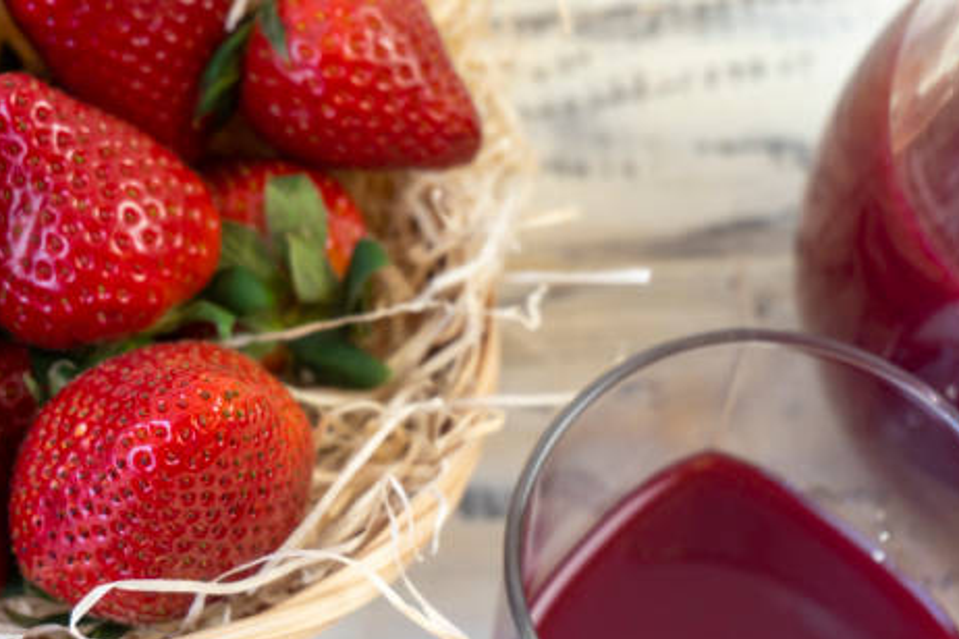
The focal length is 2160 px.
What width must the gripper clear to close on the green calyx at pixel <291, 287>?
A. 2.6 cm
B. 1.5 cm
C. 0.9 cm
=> A
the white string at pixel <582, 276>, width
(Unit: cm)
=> 0.2 cm
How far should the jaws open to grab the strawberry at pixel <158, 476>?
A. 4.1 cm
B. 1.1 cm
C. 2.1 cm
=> A
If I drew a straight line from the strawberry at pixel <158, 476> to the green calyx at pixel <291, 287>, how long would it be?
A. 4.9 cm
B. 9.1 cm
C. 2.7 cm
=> A
